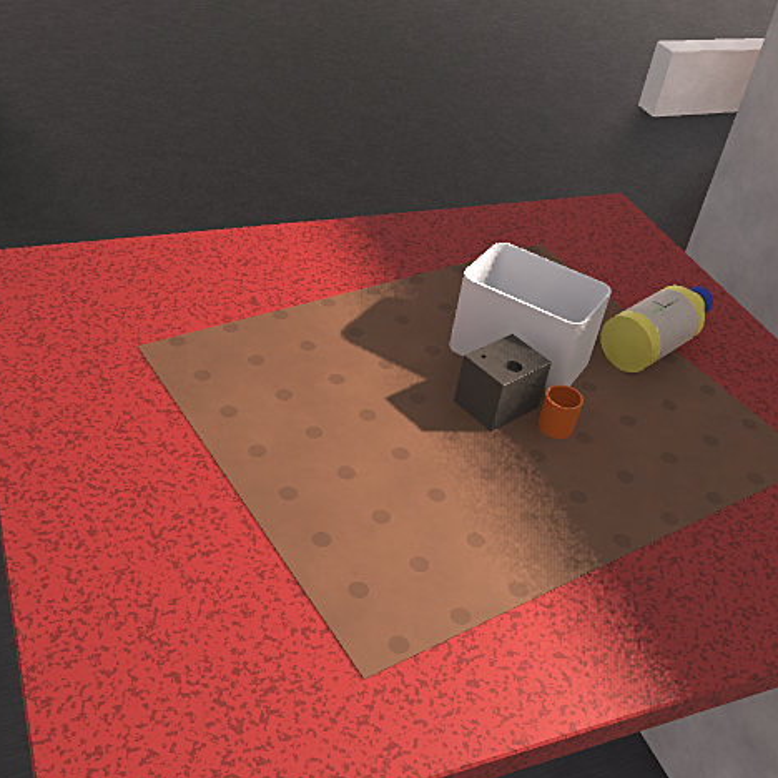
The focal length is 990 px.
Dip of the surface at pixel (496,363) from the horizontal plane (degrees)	1
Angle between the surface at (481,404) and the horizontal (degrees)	90
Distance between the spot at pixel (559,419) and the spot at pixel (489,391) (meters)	0.07
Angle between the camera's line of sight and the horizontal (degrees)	39
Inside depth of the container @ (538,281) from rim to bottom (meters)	0.08
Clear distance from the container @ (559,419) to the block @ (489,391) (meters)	0.01
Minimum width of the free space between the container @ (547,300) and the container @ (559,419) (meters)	0.03
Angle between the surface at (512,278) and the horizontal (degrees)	90
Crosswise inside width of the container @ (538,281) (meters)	0.08
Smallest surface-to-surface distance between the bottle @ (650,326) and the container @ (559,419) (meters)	0.11
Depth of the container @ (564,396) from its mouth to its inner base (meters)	0.03
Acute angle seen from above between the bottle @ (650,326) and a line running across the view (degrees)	44
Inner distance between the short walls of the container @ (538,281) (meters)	0.12
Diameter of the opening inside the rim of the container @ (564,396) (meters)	0.03
